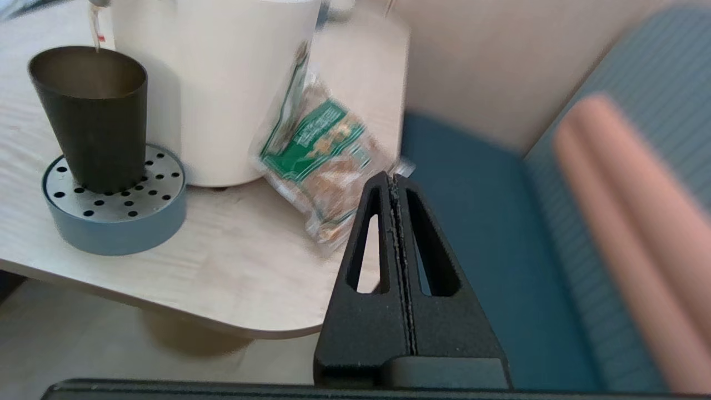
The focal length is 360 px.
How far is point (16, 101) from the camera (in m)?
0.418
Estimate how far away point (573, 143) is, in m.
1.068
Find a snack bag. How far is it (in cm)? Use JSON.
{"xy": [319, 159], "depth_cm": 42.7}
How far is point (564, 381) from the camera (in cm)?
73.1
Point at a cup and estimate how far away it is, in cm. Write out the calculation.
Location: (90, 84)
Edges: (55, 133), (146, 93)
Size in pixels = sqrt((146 - 55)^2 + (133 - 93)^2) = 99 px
Actual size ≈ 7.9 cm
Distance from the camera = focal length * actual size / size in pixels = 360 * 7.9 / 99 = 28.7 cm
